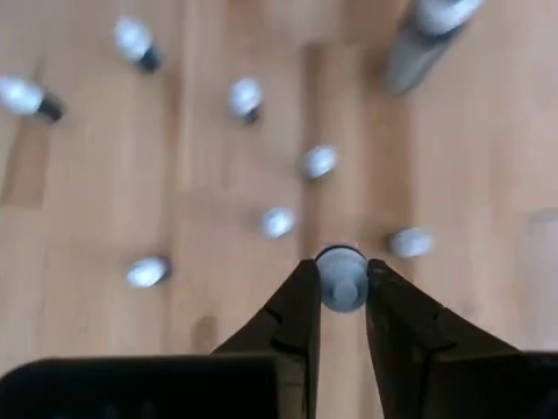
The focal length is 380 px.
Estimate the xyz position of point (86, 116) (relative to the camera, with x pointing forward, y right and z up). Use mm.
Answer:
(286, -140, 68)

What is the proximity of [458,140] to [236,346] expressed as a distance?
273 millimetres

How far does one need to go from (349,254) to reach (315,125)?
191 millimetres

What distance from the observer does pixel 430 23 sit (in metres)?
0.202

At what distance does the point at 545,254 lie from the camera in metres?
0.270

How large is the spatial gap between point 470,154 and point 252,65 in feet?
0.589

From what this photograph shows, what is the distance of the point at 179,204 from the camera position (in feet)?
0.916

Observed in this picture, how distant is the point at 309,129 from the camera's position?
0.283 m

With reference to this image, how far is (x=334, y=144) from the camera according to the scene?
281 millimetres

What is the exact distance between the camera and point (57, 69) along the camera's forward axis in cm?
28.9

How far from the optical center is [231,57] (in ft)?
0.947

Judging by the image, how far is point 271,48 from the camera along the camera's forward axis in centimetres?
28.9

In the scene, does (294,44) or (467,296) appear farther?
(294,44)

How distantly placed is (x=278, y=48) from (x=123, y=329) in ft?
0.770

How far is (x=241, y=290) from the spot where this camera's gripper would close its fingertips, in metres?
0.176

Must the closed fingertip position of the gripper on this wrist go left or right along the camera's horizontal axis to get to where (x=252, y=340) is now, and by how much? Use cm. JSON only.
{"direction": "left", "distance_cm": 2.3}

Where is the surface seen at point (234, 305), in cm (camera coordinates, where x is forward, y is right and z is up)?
(27.2, -3.1, -6.8)

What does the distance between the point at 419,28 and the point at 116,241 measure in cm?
24.2

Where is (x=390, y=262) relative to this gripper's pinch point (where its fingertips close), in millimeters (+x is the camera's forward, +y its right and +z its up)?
(165, 63, -20)

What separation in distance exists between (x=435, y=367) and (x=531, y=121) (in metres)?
0.299

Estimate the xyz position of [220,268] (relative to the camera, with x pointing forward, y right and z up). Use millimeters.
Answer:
(274, -41, -42)

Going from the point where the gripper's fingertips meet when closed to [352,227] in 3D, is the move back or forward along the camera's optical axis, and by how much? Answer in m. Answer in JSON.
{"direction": "forward", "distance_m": 0.168}

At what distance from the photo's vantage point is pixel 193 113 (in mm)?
285
